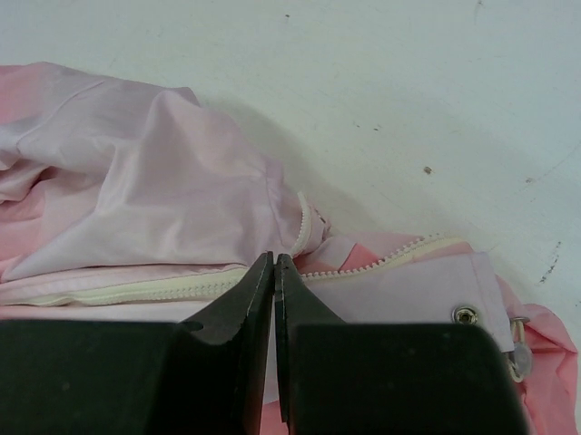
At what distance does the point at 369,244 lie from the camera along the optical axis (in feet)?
0.651

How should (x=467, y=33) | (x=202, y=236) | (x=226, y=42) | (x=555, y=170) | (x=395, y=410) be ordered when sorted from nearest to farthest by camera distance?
(x=395, y=410)
(x=202, y=236)
(x=555, y=170)
(x=467, y=33)
(x=226, y=42)

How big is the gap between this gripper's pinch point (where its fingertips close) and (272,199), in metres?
0.061

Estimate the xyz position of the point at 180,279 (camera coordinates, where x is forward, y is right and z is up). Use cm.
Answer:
(18.4, -5.7, -2.9)

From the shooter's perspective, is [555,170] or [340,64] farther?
[340,64]

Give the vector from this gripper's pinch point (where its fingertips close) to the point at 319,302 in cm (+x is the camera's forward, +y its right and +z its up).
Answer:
(-5.5, 1.4, -0.4)

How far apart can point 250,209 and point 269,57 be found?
0.206 m

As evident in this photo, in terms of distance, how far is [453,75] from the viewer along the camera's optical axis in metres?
0.295

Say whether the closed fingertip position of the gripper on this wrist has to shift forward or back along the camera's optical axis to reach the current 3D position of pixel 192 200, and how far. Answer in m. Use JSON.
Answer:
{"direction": "forward", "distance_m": 0.043}

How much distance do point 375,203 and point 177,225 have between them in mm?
162

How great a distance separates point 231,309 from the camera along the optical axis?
87mm

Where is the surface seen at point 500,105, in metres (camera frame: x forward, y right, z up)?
(0.281, 0.167, 0.094)

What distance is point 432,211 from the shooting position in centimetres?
27.3

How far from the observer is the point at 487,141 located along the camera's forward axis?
27.6cm

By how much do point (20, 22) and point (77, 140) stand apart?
1.117 feet

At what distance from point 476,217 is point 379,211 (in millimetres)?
71

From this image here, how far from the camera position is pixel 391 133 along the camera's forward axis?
0.966 feet

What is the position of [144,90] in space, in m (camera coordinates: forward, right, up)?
(0.250, -0.103, 0.094)

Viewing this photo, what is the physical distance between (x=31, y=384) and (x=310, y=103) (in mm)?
313

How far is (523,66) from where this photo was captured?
0.933ft

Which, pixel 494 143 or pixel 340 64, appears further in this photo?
pixel 340 64

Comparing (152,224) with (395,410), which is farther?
(152,224)

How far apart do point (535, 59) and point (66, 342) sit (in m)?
0.362

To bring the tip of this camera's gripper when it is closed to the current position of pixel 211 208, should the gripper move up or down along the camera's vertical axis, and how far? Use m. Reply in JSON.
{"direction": "up", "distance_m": 0.024}

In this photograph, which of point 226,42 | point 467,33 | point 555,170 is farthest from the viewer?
point 226,42

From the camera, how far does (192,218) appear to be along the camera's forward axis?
0.186 m

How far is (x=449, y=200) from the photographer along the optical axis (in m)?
0.272
